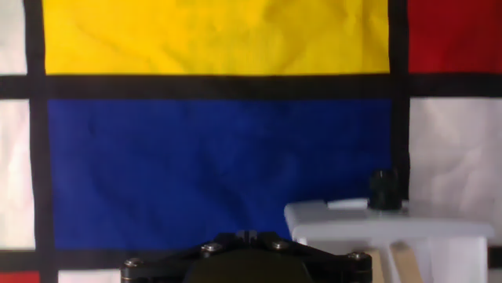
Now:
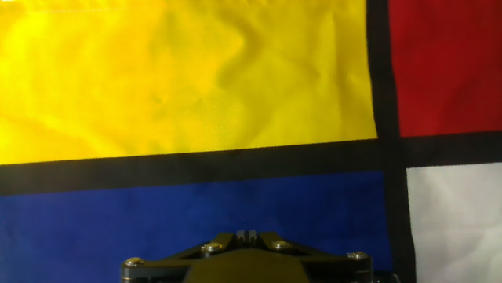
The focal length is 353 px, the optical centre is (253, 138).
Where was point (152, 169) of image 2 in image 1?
[206, 86]
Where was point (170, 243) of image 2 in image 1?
[218, 145]
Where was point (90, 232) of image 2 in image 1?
[155, 132]
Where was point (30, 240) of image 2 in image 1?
[107, 136]
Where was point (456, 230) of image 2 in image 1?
[445, 150]
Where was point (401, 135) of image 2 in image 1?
[410, 71]
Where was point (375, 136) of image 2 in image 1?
[388, 71]
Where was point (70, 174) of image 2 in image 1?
[139, 85]
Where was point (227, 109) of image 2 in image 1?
[270, 40]
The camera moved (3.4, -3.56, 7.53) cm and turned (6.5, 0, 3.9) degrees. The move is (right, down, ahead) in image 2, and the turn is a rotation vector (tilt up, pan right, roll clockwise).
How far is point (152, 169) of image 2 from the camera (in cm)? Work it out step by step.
Match in image 1: (206, 86)
Lens distortion: small
With the camera's turn undone = (206, 86) rotated by (-6.5, 0, -3.9) degrees = (204, 130)
Disparity in x = 204 - 152 = 52 px
Pixels from centre = 204 - 253 = -49 px
Depth = (focal length · move right - pixels from centre · move ahead) / disparity = (353 · 3.4 - (-49) · 7.53) / 52 = (1200.2 - (-368.97)) / 52 = 1569.17 / 52 = 30.2 cm
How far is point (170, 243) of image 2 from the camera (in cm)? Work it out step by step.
Match in image 1: (218, 145)
Lens distortion: small
With the camera's turn undone = (218, 145) rotated by (-6.5, 0, -3.9) degrees = (220, 188)
Disparity in y = 188 - 243 = -55 px
Pixels from centre = 188 - 138 = 50 px
Depth = (focal length · move down - pixels from centre · move ahead) / disparity = (353 · (-3.56) - 50 · 7.53) / (-55) = (-1256.68 - 376.5) / (-55) = -1633.18 / (-55) = 29.7 cm
